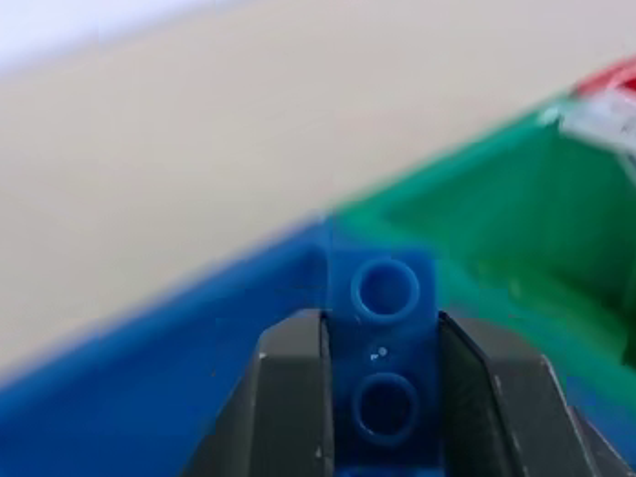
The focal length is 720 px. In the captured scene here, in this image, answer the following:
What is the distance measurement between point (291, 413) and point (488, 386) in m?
0.02

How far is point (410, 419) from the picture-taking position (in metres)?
0.09

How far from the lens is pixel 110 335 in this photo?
0.566 feet

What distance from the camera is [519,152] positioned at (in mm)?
263

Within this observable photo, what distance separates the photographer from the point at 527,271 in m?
0.27

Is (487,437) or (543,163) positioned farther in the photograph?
(543,163)

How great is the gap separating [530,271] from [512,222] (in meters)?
0.02

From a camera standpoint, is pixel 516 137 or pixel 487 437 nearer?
pixel 487 437

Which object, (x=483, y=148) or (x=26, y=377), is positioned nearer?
(x=26, y=377)

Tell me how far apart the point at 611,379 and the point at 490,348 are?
0.308 feet

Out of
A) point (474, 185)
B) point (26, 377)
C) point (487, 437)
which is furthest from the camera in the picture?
point (474, 185)

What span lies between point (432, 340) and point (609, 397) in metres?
0.08

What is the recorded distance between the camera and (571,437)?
0.07m

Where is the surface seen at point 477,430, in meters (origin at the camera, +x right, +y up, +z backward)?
(0.016, -0.020, -0.072)

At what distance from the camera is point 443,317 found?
9.3cm

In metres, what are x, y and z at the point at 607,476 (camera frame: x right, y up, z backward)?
(0.026, -0.021, -0.062)

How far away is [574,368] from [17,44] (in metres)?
0.49

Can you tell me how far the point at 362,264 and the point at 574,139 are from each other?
19.6cm

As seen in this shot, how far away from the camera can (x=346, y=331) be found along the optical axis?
0.09 m

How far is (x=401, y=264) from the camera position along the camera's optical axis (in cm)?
9.5

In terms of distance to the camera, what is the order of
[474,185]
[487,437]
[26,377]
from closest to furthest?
1. [487,437]
2. [26,377]
3. [474,185]

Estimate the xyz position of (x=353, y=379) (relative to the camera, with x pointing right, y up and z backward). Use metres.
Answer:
(0.005, -0.018, -0.092)

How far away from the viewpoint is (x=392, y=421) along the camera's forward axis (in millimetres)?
91
